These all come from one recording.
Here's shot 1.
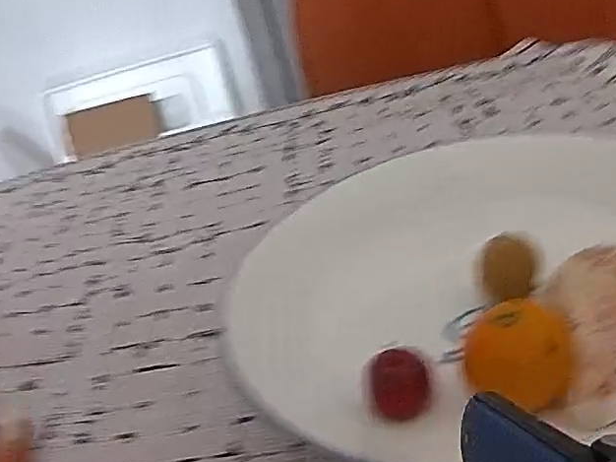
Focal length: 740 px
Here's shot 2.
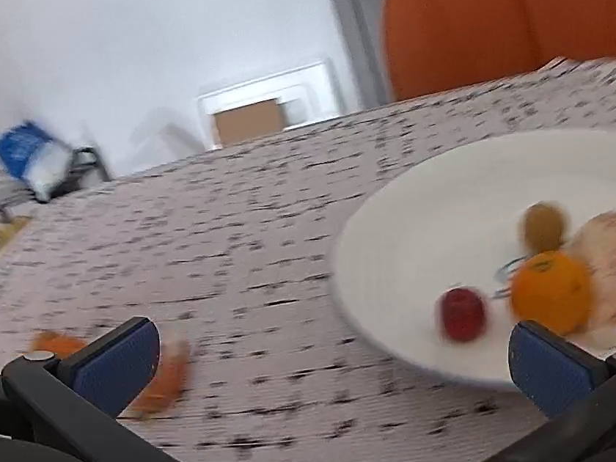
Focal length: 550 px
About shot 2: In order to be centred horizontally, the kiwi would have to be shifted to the left.
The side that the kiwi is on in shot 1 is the right.
